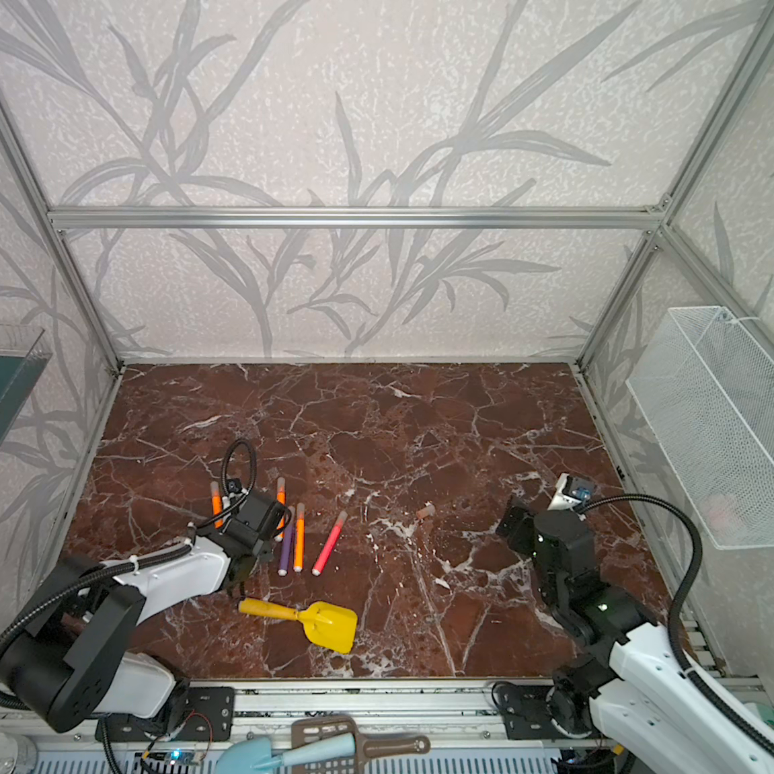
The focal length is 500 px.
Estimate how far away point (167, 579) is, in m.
0.533
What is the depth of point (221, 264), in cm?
107.0
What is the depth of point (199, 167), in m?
0.912
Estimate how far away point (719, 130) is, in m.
0.831
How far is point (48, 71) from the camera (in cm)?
78.8
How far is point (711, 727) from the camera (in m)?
0.475
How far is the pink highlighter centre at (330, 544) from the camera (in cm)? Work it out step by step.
Endpoints: (314, 576), (346, 512)
Real span ~ 13.4 cm
Span in pixels = sqrt((346 - 314)**2 + (576 - 512)**2) = 72 px
Depth = focal length * real span / span in pixels = 500 * 13.4 / 72 = 93.1 cm
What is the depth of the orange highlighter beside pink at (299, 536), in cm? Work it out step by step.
Endpoints: (299, 501), (299, 572)
Real span ~ 13.5 cm
Span in pixels = 572 - 501 = 71 px
Depth = focal length * real span / span in pixels = 500 * 13.5 / 71 = 95.1 cm
